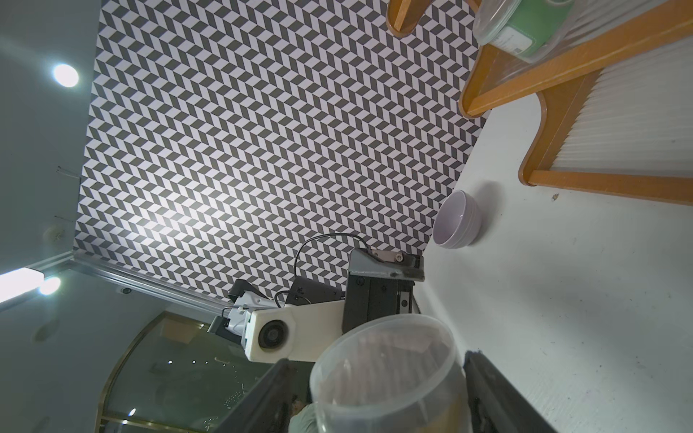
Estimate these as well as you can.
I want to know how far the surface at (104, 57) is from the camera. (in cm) ~51.1 cm
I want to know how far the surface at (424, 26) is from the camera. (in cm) ~55.0 cm
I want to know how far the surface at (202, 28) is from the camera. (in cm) ~51.0 cm
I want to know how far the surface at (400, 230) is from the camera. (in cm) ~69.9 cm
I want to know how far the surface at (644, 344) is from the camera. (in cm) ~20.2 cm
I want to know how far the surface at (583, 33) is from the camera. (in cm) ~18.0 cm
